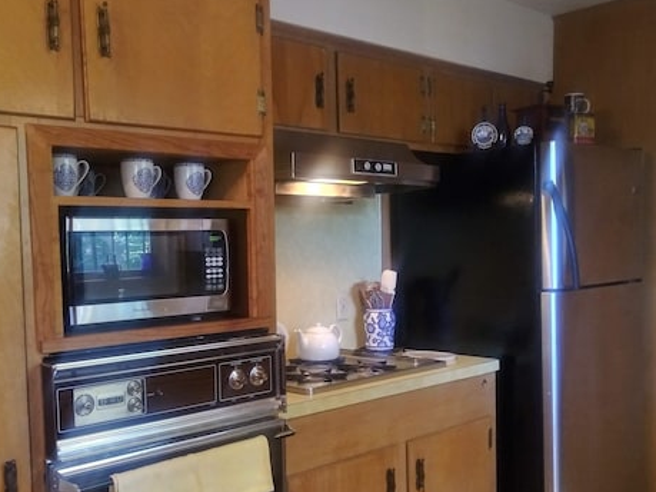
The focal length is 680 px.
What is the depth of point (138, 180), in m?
1.722
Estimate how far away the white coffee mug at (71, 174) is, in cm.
159.9
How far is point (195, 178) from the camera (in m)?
1.833
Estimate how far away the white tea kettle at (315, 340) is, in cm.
254.9
